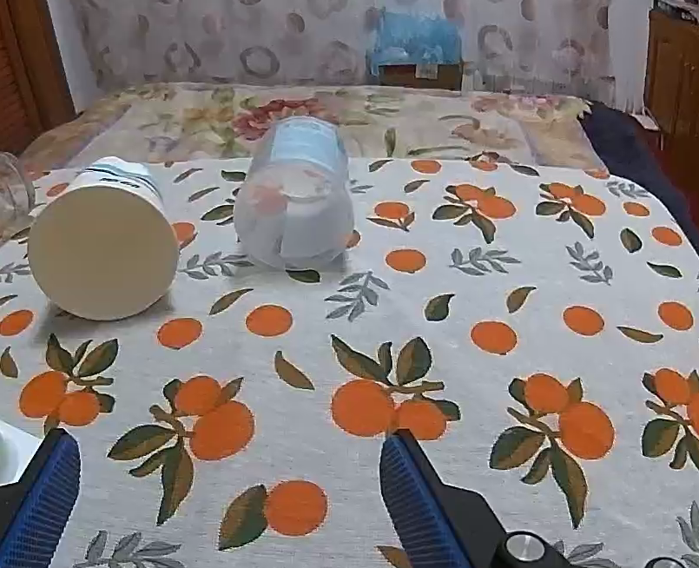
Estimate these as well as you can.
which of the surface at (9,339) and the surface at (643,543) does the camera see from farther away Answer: surface at (9,339)
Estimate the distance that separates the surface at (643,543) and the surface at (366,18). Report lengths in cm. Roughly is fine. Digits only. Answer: 211
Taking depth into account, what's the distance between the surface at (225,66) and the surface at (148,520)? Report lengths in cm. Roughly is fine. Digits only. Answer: 221
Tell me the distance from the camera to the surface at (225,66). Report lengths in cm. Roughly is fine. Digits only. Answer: 208
